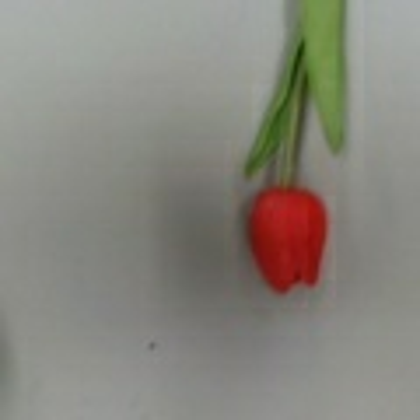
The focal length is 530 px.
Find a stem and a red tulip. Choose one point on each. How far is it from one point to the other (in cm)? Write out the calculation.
Stem: at (288, 173), depth ≈ 23.1 cm
Red tulip: at (288, 229), depth ≈ 22.0 cm
Gap across the image ≈ 2.4 cm
Depth gap = 23.1 - 22.0 = 1.1 cm
Distance = √(gap across the image² + depth gap²) = √(2.4² + 1.1²) = 2.6 cm
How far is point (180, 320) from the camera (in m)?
0.258
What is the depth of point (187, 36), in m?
0.230
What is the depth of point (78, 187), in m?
0.245
